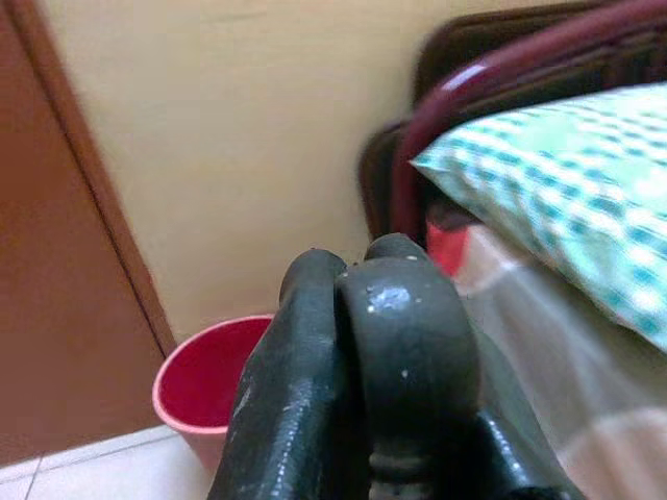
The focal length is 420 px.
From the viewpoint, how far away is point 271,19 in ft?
2.009

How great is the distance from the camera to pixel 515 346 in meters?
0.463

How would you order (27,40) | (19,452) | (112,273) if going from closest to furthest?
1. (27,40)
2. (112,273)
3. (19,452)

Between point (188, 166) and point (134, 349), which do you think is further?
point (134, 349)

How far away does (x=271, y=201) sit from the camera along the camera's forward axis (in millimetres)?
756

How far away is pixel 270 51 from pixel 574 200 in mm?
470

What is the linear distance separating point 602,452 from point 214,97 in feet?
2.114

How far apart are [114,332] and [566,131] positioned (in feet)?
2.746

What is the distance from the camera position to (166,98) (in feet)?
2.101

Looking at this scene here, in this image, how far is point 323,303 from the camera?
75mm

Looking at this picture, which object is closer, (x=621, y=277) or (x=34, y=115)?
(x=621, y=277)

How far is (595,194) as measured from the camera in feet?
1.233

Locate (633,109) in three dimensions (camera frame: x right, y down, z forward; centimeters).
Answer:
(34.1, -15.0, 48.6)

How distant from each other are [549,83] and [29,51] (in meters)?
0.738

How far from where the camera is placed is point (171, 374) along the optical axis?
77.3cm

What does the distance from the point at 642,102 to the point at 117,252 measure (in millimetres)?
812

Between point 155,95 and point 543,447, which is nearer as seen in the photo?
point 543,447

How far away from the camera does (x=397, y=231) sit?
0.704 m

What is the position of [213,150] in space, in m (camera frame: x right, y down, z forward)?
(-0.198, -0.149, 0.691)

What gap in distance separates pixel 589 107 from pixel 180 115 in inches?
22.24

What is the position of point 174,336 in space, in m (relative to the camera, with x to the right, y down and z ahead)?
(-0.327, 0.195, 0.865)

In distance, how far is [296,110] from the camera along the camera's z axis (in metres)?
0.684

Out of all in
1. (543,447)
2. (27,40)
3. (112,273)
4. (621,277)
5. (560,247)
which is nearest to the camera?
(543,447)
